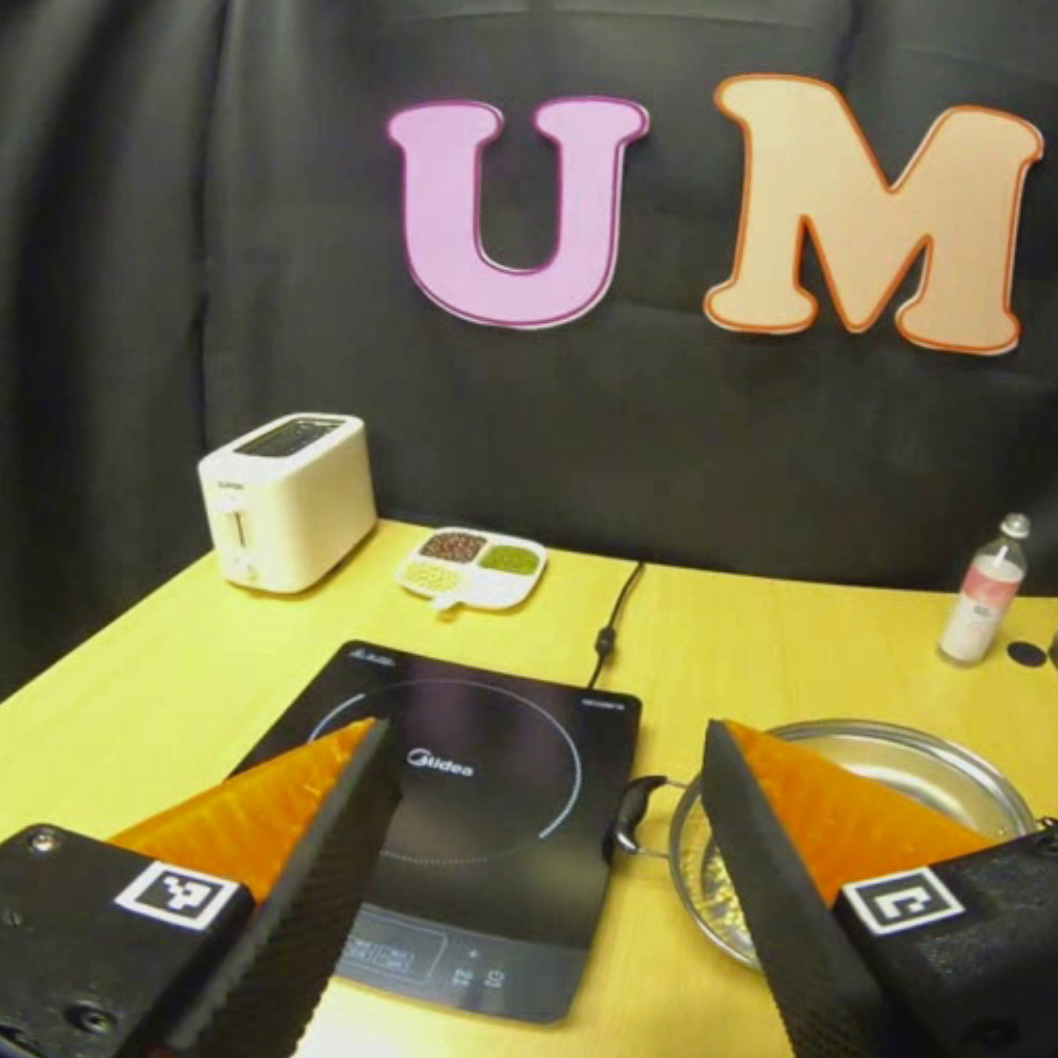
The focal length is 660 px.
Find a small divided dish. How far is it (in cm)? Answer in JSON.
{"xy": [471, 565], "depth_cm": 75.4}
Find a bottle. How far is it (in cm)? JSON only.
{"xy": [986, 590], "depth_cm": 54.8}
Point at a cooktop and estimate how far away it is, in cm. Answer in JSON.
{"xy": [471, 816], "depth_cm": 36.1}
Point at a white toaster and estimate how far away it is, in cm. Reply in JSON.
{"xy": [287, 496], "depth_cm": 64.1}
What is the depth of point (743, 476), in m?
0.735
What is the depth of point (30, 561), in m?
0.645
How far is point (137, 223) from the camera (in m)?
0.710
